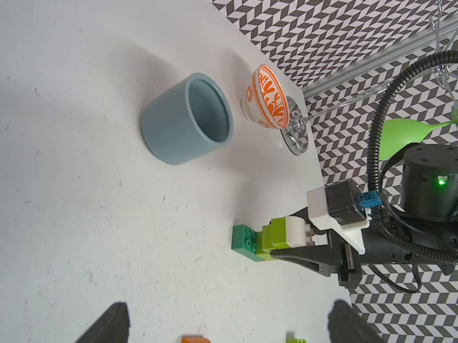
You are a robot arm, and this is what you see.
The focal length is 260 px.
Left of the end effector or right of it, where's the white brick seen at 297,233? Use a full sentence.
The white brick seen at 297,233 is positioned to the gripper's right.
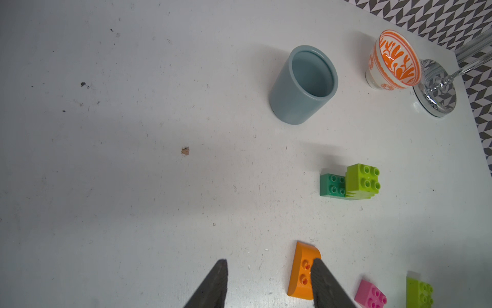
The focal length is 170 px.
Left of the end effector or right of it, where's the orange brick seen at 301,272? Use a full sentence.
The orange brick seen at 301,272 is positioned to the gripper's right.
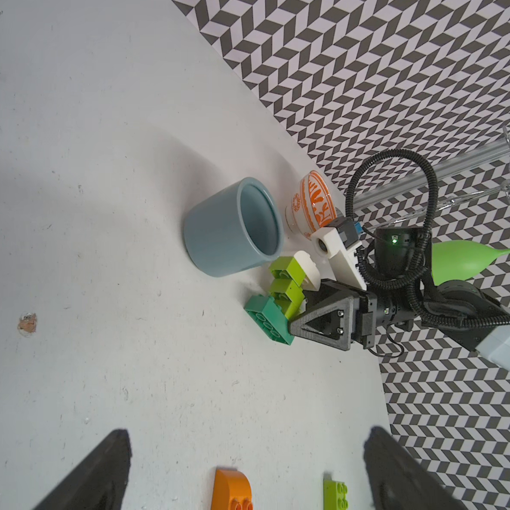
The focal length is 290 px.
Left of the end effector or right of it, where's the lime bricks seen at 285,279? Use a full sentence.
The lime bricks seen at 285,279 is positioned to the gripper's right.
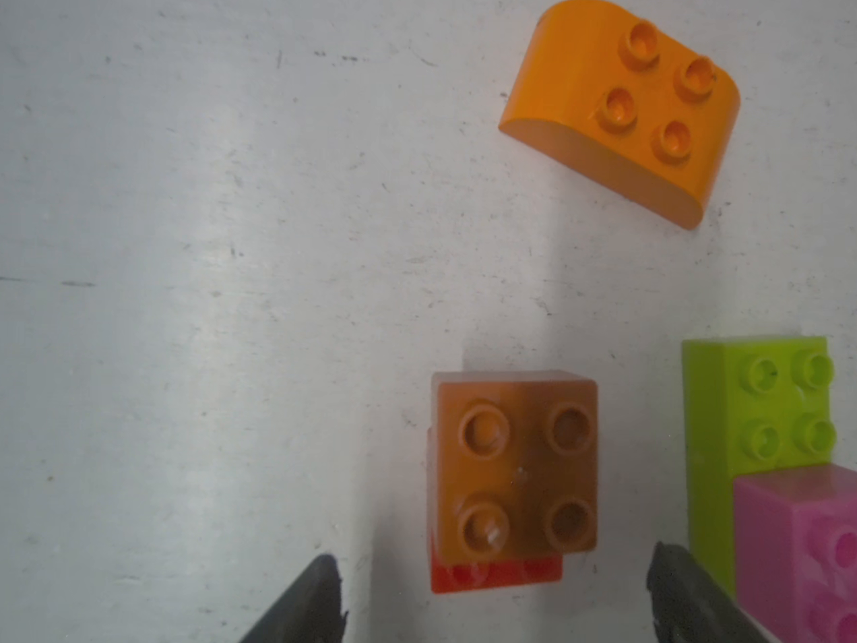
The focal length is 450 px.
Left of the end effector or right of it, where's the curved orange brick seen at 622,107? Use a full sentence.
The curved orange brick seen at 622,107 is positioned to the gripper's right.
